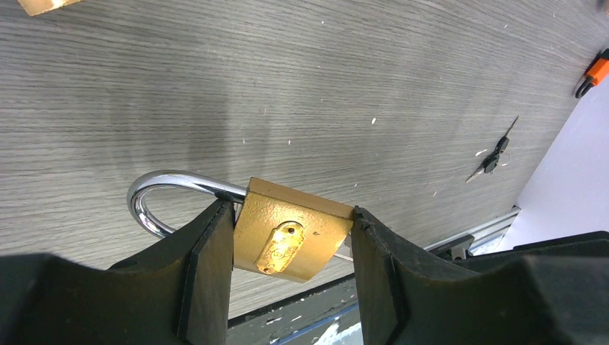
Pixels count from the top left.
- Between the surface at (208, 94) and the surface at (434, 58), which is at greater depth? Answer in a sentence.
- The more distant is the surface at (434, 58).
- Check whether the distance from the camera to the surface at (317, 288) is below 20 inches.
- yes
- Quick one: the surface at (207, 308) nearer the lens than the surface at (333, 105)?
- yes
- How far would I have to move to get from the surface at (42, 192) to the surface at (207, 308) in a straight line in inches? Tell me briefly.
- About 4.5 inches, straight-line.
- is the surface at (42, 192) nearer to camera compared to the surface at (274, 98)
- yes
